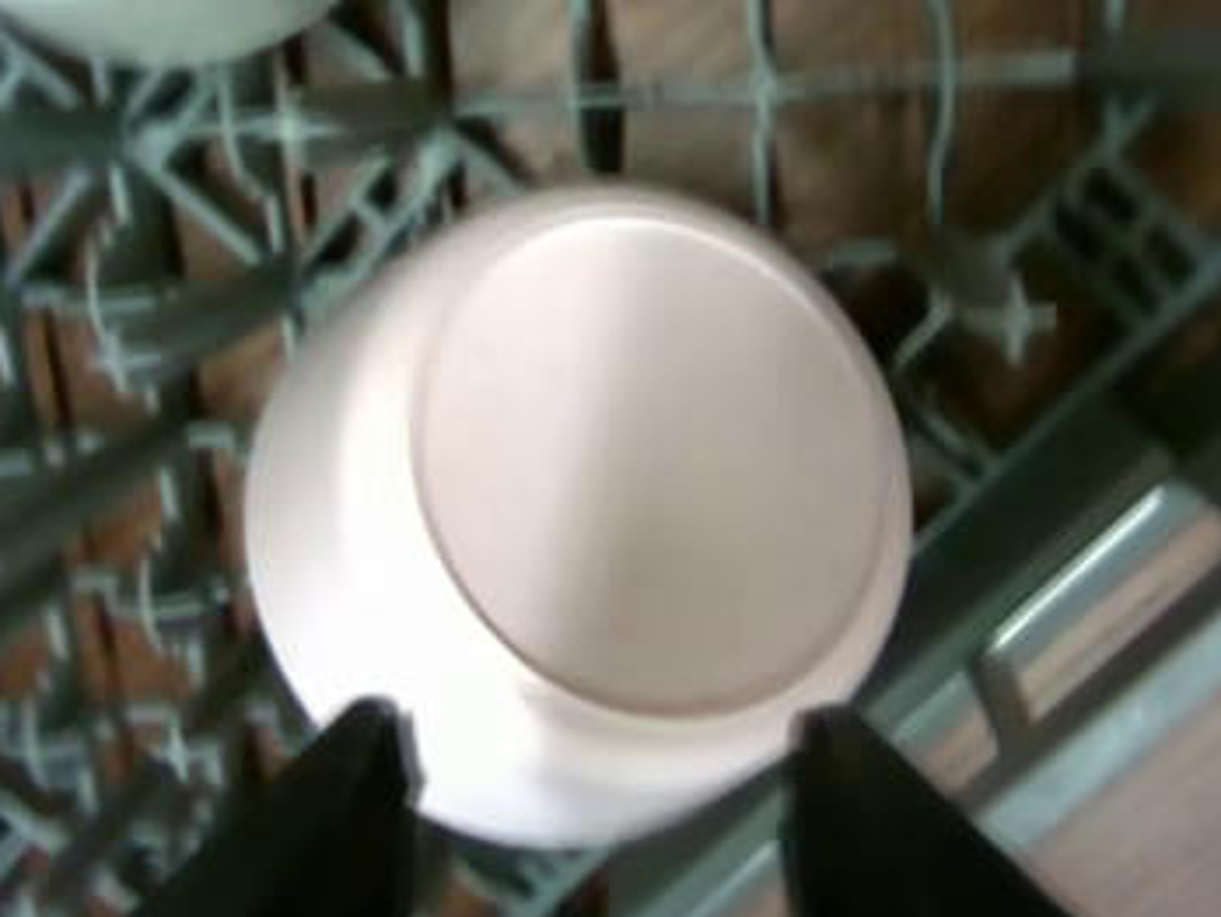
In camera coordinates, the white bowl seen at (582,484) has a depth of 0.184 meters.
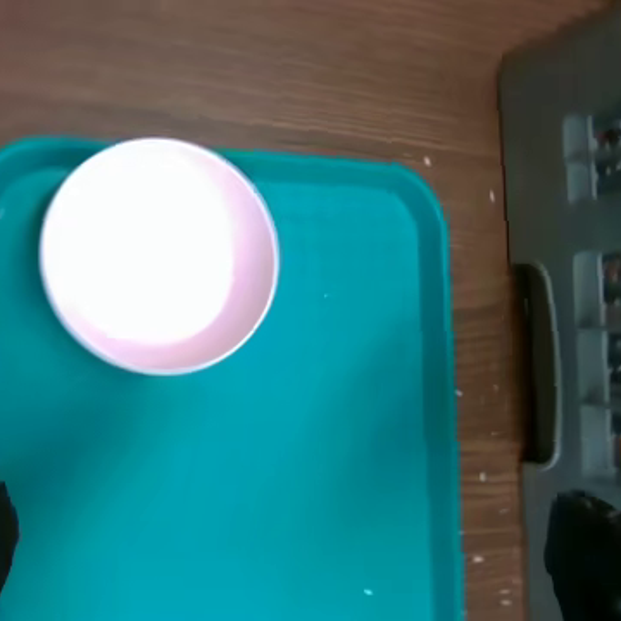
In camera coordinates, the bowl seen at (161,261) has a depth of 0.314 meters.
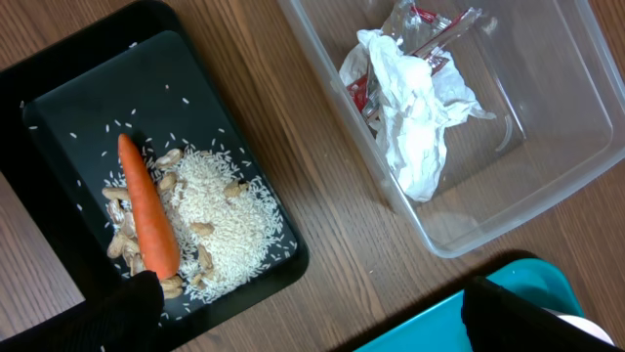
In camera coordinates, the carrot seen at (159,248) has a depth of 0.281 meters.
